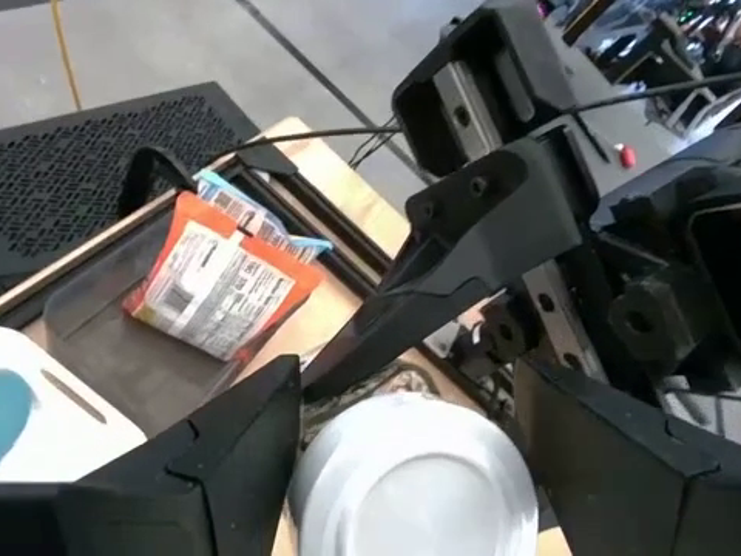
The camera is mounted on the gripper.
Input: Determine whether the white lid @ (412, 487) is within 2 cm of the end-effector fingertips. Answer yes or no.
Output: no
